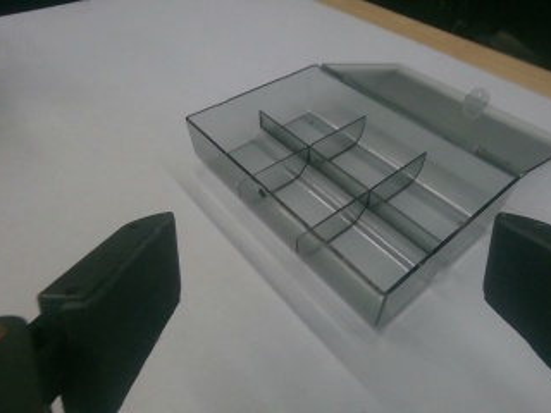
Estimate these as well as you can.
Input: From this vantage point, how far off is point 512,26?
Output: 167.2 cm
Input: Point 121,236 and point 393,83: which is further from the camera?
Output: Point 393,83
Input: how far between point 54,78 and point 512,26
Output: 197.0 cm
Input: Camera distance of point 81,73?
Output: 39.9 cm
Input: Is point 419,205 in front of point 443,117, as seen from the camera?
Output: Yes
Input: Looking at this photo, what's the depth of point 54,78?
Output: 39.3 cm
